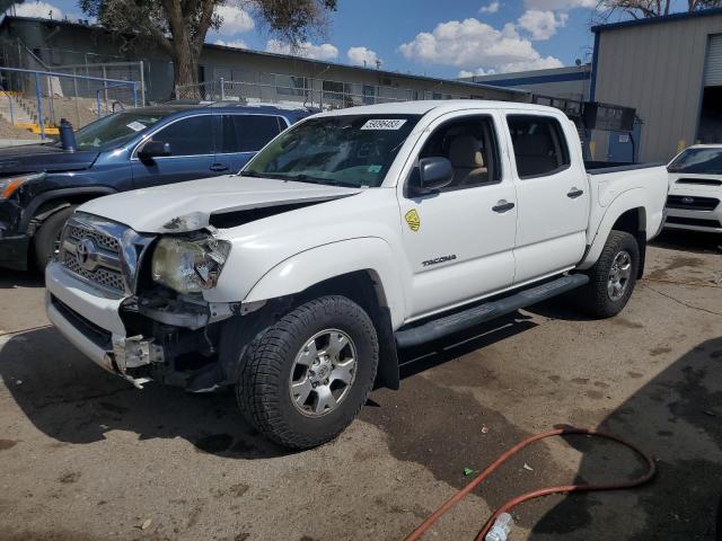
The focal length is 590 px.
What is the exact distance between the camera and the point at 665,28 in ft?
61.3

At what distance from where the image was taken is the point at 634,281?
6035 millimetres

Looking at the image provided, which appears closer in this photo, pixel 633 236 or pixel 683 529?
pixel 683 529

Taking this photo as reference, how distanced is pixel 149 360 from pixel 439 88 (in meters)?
35.8

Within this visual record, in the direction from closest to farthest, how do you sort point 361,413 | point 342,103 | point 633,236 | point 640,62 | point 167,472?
point 167,472 < point 361,413 < point 633,236 < point 640,62 < point 342,103

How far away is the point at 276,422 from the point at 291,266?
818 millimetres

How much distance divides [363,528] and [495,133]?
2.93m

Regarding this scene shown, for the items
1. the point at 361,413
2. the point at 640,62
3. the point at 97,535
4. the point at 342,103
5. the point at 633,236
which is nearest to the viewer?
the point at 97,535

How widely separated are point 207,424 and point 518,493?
1881 millimetres

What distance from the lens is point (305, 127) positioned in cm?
473

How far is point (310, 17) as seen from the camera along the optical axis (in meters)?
23.6

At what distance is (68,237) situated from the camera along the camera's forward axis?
3.63 metres

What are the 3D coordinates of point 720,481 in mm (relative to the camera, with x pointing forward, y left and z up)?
(3135, -1900, -1119)

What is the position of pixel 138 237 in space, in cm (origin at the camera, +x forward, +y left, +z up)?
(308, 116, 17)

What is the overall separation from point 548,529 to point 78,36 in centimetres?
2457

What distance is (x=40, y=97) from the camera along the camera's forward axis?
1504cm

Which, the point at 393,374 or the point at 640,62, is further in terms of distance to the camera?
the point at 640,62

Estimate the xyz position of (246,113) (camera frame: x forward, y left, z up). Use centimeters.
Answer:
(752, 145, 200)

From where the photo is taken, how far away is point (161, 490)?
9.86 feet

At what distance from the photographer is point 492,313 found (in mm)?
4273

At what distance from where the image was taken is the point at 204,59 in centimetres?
2503

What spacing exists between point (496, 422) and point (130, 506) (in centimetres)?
219

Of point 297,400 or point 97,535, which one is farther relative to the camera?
point 297,400
